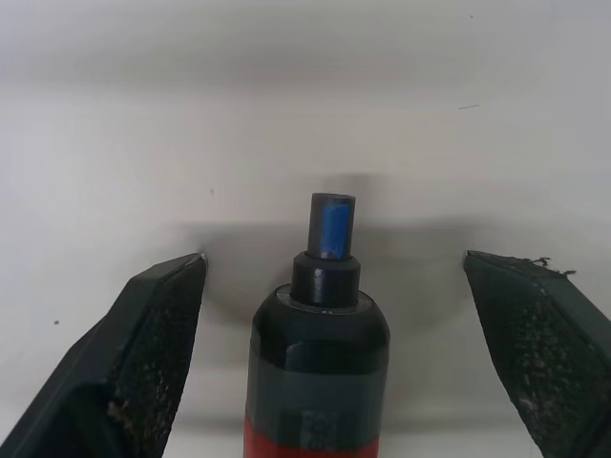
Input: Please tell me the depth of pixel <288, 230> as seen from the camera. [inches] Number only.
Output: 4.0
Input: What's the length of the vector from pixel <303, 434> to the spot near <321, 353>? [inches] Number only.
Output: 0.7
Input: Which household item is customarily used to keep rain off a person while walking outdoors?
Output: An umbrella
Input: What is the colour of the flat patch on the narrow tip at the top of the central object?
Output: The flat patch on the narrow tip is blue.
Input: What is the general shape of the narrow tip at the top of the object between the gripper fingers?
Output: Roughly cylindrical
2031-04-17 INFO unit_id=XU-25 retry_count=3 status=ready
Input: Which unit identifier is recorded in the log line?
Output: XU-25
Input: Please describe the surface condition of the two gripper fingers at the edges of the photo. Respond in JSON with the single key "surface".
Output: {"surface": "scuffed and worn"}
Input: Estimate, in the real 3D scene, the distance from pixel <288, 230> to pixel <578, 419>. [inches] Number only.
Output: 2.8
